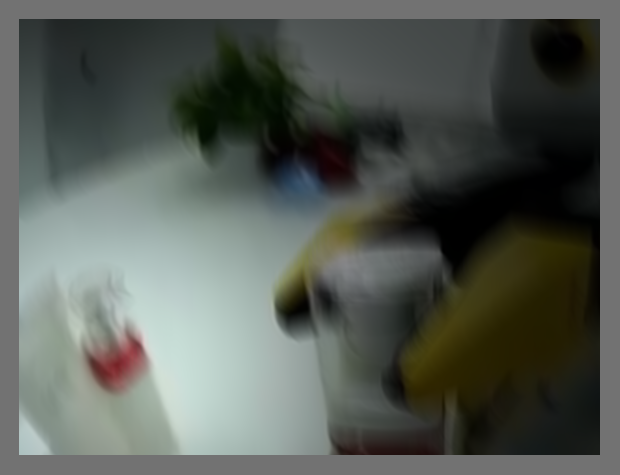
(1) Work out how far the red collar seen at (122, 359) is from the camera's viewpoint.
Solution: Around 20.5 cm.
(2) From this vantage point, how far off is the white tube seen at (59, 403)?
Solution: Around 15.9 cm.
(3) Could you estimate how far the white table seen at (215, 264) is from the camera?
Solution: Around 58.7 cm.
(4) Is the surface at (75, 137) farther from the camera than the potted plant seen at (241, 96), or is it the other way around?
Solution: The surface at (75, 137).
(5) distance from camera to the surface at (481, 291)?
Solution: Around 6.5 cm.
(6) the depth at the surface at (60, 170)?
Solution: Around 288.4 cm.
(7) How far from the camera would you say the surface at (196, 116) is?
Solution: Around 90.8 cm.
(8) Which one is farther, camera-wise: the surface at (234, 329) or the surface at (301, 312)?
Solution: The surface at (234, 329).
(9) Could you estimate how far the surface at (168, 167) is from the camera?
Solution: Around 120.1 cm.
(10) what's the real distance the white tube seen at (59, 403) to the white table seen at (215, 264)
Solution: Around 43.0 cm.
